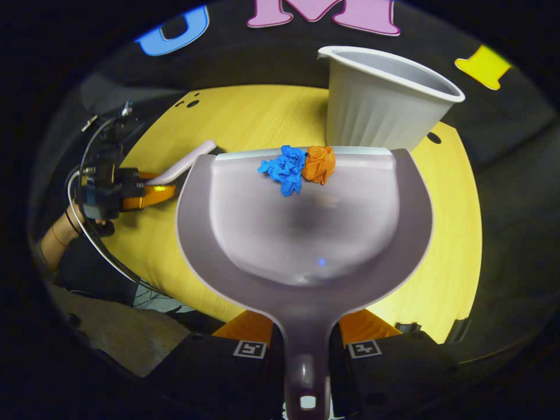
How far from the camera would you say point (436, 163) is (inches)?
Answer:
12.2
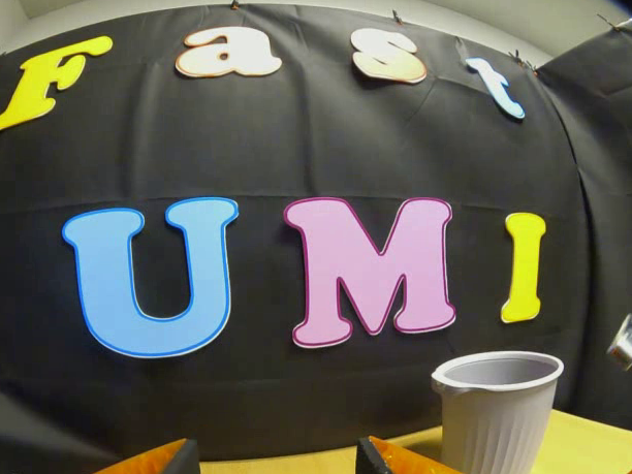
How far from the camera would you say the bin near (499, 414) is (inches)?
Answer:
14.2
